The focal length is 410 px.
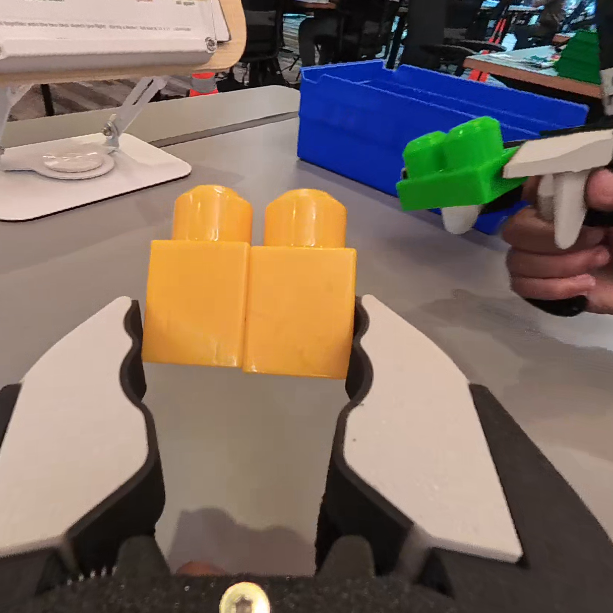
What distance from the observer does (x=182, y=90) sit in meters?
3.397

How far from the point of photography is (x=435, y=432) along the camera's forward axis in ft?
0.264

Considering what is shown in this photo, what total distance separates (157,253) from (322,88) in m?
0.447

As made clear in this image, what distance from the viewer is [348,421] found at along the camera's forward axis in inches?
3.17

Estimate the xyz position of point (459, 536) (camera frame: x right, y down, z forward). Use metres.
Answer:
(0.022, 0.034, 0.063)

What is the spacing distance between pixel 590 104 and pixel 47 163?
181.2cm

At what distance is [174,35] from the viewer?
0.360 m

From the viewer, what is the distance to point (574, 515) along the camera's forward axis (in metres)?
0.068

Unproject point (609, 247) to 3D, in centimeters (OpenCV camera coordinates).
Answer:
(19.1, -3.7, 29.7)

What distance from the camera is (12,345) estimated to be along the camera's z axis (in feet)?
0.746

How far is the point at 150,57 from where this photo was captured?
33.6cm

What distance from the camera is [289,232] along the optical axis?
0.123m

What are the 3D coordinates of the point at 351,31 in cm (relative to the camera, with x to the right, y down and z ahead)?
(31.5, -223.7, 353.8)

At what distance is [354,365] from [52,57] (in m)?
0.323

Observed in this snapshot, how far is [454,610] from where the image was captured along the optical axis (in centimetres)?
5.0

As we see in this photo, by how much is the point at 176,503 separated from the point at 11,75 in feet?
1.014
